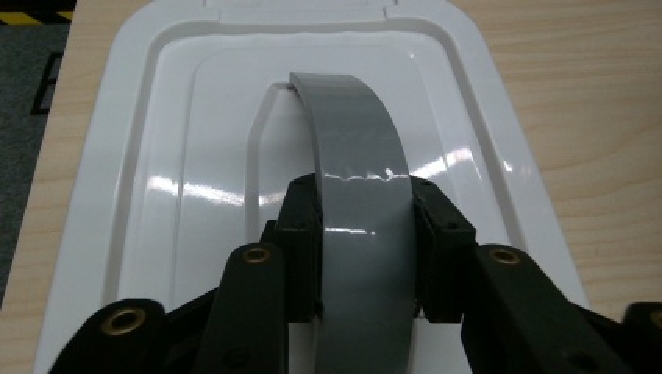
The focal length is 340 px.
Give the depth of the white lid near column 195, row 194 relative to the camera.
0.125 metres
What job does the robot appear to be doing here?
It seems to be picking up or putting down a roll of tape.
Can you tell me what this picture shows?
A black two-fingered gripper holds a roll of grey tape above a white plastic lid on a light wooden table.
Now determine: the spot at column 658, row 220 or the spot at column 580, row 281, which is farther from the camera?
the spot at column 658, row 220
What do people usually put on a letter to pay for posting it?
A postage stamp
